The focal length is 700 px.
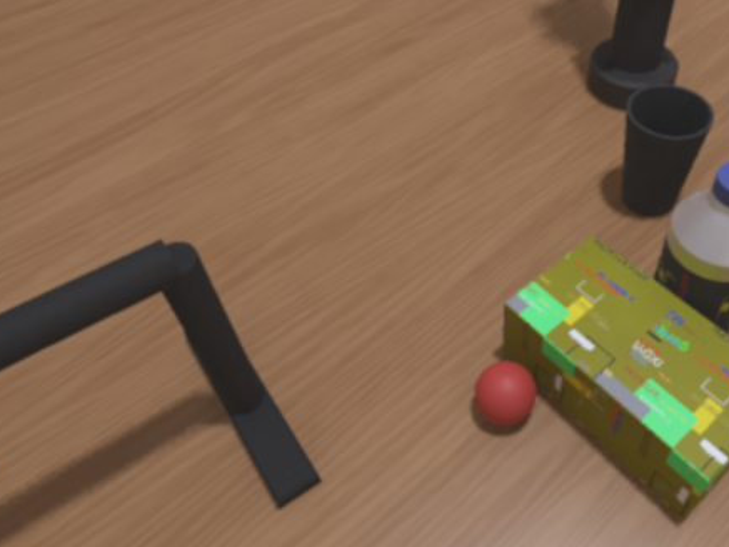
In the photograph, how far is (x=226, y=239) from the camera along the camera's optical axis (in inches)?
24.80

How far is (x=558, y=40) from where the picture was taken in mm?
758

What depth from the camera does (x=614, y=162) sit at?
0.63 m

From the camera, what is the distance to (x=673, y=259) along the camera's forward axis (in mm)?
445

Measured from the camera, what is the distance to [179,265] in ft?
1.29

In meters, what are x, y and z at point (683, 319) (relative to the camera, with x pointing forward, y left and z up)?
(0.442, -0.213, -0.032)

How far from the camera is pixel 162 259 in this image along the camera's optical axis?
0.38 m

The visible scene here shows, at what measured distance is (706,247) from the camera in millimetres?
416

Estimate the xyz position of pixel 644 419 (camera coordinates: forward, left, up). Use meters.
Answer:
(0.405, -0.169, -0.088)

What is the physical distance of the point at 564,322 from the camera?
454 millimetres

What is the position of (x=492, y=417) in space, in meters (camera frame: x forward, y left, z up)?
(0.466, -0.087, -0.096)

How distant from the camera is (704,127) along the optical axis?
0.52 m
